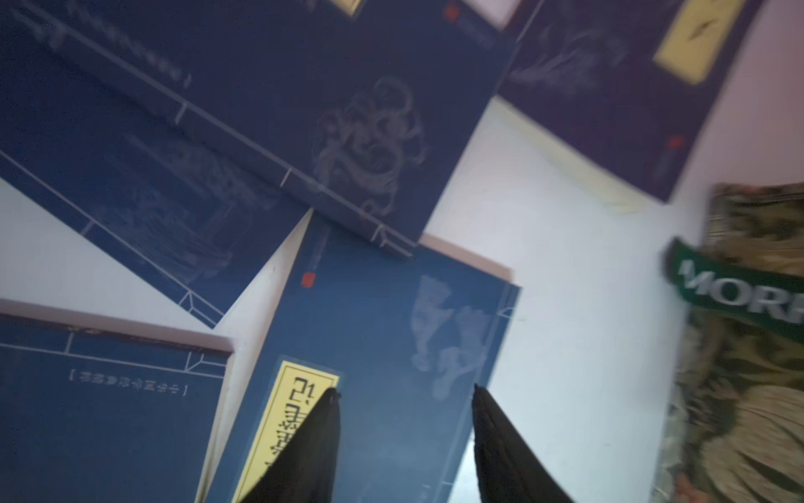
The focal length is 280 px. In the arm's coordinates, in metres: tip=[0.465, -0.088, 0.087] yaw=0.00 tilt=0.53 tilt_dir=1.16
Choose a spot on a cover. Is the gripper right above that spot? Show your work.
Cover: at (386, 327)
Going straight down, the gripper lands at: (377, 344)
Error right in the image ≈ 0.005 m
Error up in the image ≈ 0.009 m
Image right, in the arm's axes = (cos(yaw), sin(yaw)) = (cos(0.00), sin(0.00)) = (1.000, 0.000)
Image up, in the arm's axes = (-sin(yaw), cos(yaw)) = (0.000, 1.000)
Move = error right × image right + error up × image up = 0.005 × (1.000, 0.000) + 0.009 × (0.000, 1.000) = (0.005, 0.009) m
Goal = tip + move = (0.465, -0.088) + (0.005, 0.009) = (0.470, -0.079) m
Distance to move = √(0.005² + 0.009²) = 0.010 m
Lined up (within 0.02 m)? 0.010 < 0.02, so yes
